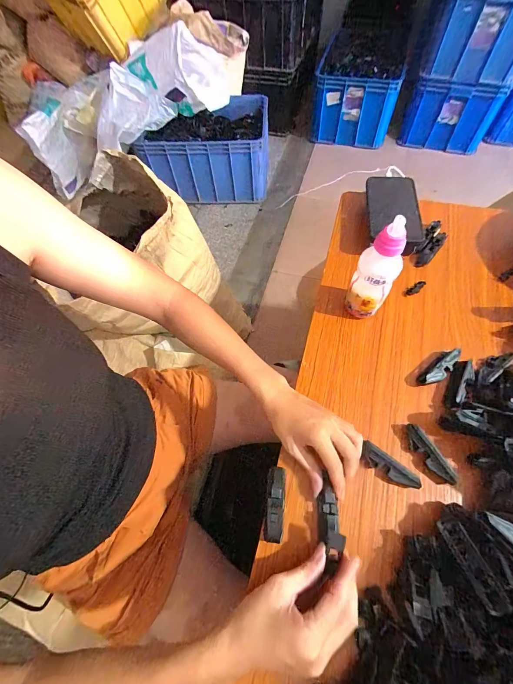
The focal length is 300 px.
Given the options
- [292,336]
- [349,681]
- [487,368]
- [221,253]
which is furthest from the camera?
[221,253]

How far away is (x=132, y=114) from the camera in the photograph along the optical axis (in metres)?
1.253

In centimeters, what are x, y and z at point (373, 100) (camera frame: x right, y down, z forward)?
(62.1, -127.9, 158.2)

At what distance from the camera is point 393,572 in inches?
11.94

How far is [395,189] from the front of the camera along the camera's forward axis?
0.542 meters

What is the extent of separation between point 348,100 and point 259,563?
2.098m

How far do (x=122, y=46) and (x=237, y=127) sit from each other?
2.205 ft

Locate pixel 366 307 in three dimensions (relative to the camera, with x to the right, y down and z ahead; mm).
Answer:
(154, -48, 417)

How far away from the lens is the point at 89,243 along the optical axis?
0.287 meters

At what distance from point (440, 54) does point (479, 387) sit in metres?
1.822

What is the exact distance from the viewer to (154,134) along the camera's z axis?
1.468m

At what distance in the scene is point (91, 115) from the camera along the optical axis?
1486 mm

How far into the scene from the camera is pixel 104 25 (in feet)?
4.640

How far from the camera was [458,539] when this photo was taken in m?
0.292

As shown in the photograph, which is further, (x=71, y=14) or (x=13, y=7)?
(x=13, y=7)

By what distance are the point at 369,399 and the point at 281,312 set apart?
0.891 m

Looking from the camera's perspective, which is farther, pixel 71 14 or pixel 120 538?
pixel 71 14

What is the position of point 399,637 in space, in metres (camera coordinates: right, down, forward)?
(0.129, 0.267, 0.269)

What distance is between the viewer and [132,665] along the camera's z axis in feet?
0.820

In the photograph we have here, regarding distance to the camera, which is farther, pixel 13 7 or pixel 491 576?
pixel 13 7

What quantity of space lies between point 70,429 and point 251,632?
35.9cm

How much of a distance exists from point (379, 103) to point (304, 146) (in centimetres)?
47.8

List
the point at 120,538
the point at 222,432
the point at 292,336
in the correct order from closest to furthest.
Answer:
the point at 120,538 → the point at 222,432 → the point at 292,336
